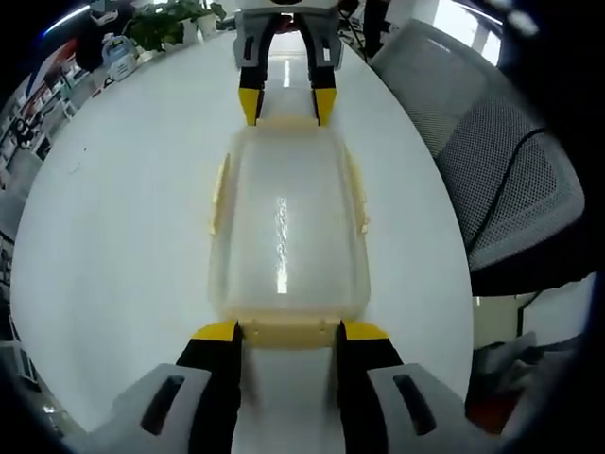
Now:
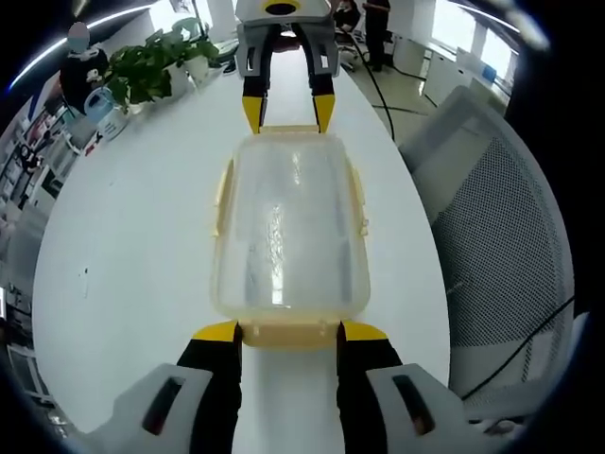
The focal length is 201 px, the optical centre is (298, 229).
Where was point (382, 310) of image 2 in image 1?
[351, 115]
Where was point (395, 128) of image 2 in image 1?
hidden
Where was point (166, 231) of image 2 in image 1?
[175, 95]
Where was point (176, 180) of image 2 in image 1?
[188, 75]
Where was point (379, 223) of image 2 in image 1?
[345, 82]
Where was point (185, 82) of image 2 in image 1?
[195, 37]
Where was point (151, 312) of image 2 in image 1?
[142, 139]
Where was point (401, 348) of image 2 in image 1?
[376, 143]
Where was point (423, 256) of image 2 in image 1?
[385, 101]
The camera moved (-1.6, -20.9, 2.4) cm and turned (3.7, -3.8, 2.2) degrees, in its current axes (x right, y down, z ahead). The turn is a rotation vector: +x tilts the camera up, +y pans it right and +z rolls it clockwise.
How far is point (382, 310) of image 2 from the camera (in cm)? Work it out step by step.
In image 1: (351, 115)
Lens distortion: too large to triangulate
Depth: about 18.5 cm
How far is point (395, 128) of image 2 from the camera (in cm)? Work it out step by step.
In image 1: hidden, so can't triangulate
Depth: about 144.6 cm
